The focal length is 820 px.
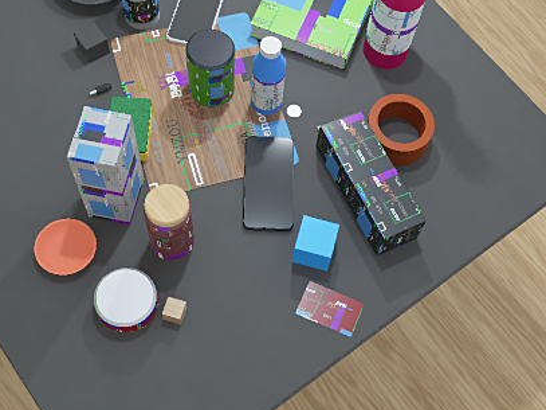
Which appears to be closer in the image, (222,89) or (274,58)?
(274,58)

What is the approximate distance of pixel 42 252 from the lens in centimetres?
119.2

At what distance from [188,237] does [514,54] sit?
1368mm

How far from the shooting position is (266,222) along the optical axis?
1.229m

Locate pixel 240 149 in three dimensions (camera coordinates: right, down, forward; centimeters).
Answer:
(-5.0, -8.6, 128.7)

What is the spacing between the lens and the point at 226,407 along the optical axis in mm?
1121

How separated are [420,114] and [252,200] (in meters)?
0.298

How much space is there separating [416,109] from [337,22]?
206 mm

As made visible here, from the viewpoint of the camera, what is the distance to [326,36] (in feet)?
4.417

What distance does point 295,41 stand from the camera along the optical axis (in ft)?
4.413

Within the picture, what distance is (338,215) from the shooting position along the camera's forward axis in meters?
1.250

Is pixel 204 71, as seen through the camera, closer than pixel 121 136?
No

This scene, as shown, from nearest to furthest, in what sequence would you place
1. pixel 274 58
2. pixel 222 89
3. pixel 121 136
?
1. pixel 121 136
2. pixel 274 58
3. pixel 222 89

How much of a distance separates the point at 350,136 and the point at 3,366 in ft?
3.239

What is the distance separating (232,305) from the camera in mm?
1182

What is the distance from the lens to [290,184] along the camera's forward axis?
4.124 ft

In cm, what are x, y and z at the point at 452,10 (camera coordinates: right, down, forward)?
(49.5, -53.6, 224.9)
